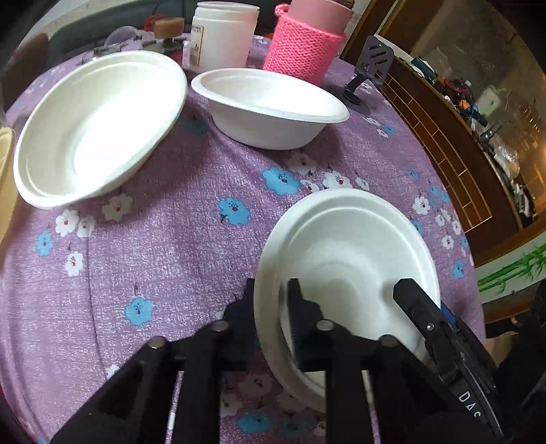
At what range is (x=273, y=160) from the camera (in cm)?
16.1

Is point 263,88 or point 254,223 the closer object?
point 254,223

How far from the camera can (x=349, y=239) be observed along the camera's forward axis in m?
0.140

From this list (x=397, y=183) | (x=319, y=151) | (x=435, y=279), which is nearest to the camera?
(x=435, y=279)

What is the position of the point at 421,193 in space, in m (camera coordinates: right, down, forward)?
(0.193, -0.047, 0.219)

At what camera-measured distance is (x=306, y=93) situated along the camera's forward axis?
177 mm

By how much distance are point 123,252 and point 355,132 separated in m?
0.271

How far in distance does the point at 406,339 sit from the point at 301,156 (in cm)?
17.1

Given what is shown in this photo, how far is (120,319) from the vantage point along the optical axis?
94mm

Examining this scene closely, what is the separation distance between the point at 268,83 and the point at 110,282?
0.731 feet

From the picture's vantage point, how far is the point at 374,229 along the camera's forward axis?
135mm

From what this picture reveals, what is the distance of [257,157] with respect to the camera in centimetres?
15.5

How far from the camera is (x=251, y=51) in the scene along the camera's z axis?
0.931ft

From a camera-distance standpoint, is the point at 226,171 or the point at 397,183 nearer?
the point at 226,171

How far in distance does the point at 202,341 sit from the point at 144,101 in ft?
0.596

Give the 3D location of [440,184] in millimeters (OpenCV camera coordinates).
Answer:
(259, -70, 241)

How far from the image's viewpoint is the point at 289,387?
7.5 centimetres

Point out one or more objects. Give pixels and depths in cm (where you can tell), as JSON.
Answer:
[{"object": "smaller white bowl", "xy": [270, 106]}, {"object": "pink knitted sleeve", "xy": [304, 48]}, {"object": "white jar", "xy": [222, 34]}, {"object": "dark phone stand", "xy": [369, 68], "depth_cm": 22.5}, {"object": "white disposable plate", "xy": [348, 246], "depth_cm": 14.2}, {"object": "large white bowl", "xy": [99, 123]}]
